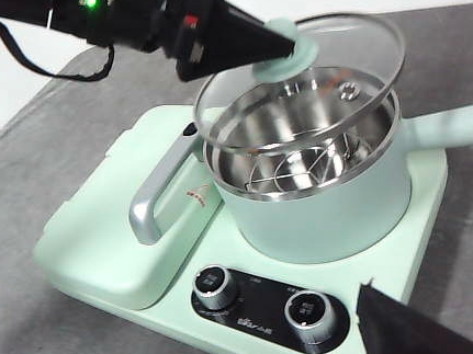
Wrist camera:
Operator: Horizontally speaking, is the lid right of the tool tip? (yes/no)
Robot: Yes.
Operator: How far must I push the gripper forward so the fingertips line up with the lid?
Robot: 296 mm.
